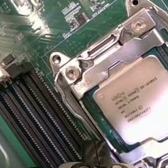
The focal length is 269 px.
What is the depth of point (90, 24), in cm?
15.5
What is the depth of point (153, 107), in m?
0.15
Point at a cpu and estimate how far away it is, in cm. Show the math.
Pixel: (145, 98)
Endpoints: (121, 72), (167, 137)
Size in the image = √((167 − 121)² + (137 − 72)²) = 80 px
Physical size ≈ 4.4 cm
Depth = focal length × physical size ÷ size in the image = 269 × 4.4 ÷ 80 = 14.8 cm
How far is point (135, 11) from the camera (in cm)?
14.6
